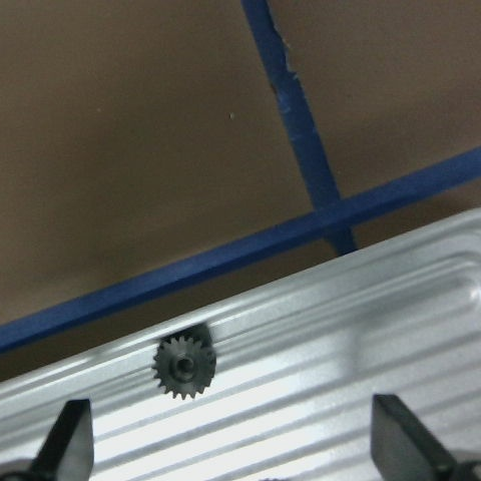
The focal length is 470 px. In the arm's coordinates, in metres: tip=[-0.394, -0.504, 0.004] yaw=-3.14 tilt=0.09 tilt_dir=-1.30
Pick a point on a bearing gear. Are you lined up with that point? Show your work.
Bearing gear: at (182, 366)
Spot straight below the gripper: (227, 397)
Gap right in the picture: about -0.015 m
Gap up in the picture: about 0.013 m
Picture right, in the arm's axes = (cos(yaw), sin(yaw)) = (cos(-3.14), sin(-3.14)) = (-1.000, -0.002)
Picture up, in the arm's axes = (-sin(yaw), cos(yaw)) = (0.002, -1.000)
Move = gap right * picture right + gap up * picture up = -0.015 * (-1.000, -0.002) + 0.013 * (0.002, -1.000) = (0.015, -0.013) m
Target = tip + move = (-0.394, -0.504) + (0.015, -0.013) = (-0.379, -0.517) m
Length of the move = sqrt(0.015^2 + (-0.013)^2) = 0.01985 m
Lined up (within 0.02 m)? 0.01985 < 0.02, so yes
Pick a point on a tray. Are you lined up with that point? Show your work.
Tray: at (434, 246)
Spot straight below the gripper: (227, 397)
Gap right in the picture: about 0.072 m
Gap up in the picture: about 0.054 m
Picture right, in the arm's axes = (cos(yaw), sin(yaw)) = (cos(-3.14), sin(-3.14)) = (-1.000, -0.002)
Picture up, in the arm's axes = (-sin(yaw), cos(yaw)) = (0.002, -1.000)
Move = gap right * picture right + gap up * picture up = 0.072 * (-1.000, -0.002) + 0.054 * (0.002, -1.000) = (-0.072, -0.054) m
Target = tip + move = (-0.394, -0.504) + (-0.072, -0.054) = (-0.466, -0.558) m
Length of the move = sqrt((-0.072)^2 + (-0.054)^2) = 0.090 m
Lined up (within 0.02 m)? 0.090 >= 0.02, so no
